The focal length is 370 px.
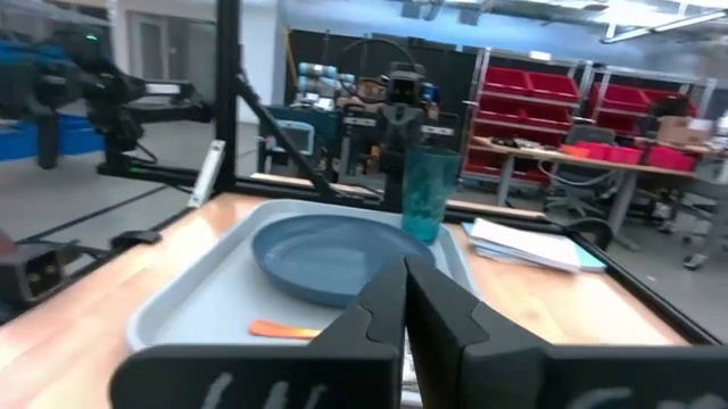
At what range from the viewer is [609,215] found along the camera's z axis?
3382 millimetres

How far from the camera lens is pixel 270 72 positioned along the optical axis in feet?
13.781

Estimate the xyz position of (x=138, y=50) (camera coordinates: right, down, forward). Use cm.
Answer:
(-276.4, -191.2, 448.5)

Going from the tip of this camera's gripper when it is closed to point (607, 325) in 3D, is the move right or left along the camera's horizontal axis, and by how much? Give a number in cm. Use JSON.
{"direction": "right", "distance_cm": 29.0}

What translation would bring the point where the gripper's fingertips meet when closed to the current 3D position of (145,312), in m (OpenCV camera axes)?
(-0.210, 0.077, 0.225)

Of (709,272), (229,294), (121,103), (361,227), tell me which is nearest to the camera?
(229,294)

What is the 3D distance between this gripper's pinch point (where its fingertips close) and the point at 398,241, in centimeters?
45.0

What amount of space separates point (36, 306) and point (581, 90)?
13.654 ft

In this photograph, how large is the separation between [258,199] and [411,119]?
36.5 cm

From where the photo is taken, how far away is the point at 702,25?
12.961ft

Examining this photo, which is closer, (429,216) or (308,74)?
(429,216)

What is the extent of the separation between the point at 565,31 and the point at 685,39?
1.259m

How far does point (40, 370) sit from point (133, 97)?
0.616 metres

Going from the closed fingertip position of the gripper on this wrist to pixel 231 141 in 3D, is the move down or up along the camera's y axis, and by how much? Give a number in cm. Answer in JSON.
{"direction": "up", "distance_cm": 15.1}

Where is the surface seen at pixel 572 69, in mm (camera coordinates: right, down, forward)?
(2016, -1339, 3587)

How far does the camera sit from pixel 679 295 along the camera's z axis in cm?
236.8

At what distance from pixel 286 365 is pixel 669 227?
4.513 metres

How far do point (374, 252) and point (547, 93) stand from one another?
356.4 cm

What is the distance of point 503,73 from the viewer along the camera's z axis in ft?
11.584

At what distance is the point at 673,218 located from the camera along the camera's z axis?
3.472 m

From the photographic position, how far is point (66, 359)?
30.5 centimetres

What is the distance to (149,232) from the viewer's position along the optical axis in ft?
1.768

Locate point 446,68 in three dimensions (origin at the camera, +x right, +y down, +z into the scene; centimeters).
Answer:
(79.3, -135.7, 362.4)

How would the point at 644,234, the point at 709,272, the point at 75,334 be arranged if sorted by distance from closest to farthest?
1. the point at 75,334
2. the point at 709,272
3. the point at 644,234

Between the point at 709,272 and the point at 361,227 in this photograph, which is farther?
the point at 709,272

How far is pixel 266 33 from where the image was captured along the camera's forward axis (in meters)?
4.127

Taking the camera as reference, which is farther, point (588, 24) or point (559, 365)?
point (588, 24)
